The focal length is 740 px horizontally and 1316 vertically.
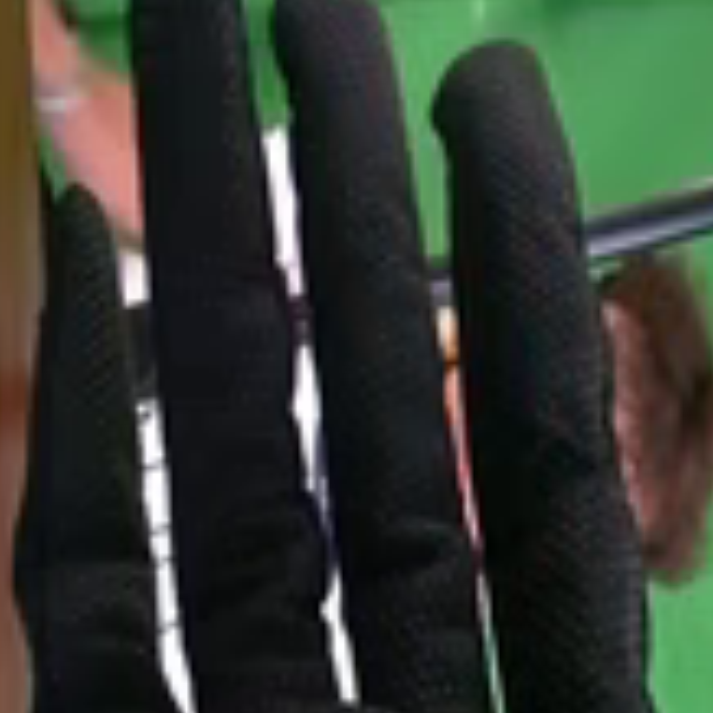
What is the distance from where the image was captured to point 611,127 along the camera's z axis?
52.20 inches

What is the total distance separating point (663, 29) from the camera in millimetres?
1320

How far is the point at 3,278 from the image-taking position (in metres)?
0.426

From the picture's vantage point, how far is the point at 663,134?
1.315 metres

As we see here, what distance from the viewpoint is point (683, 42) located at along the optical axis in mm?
1314

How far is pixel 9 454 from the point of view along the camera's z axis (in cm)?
40.8
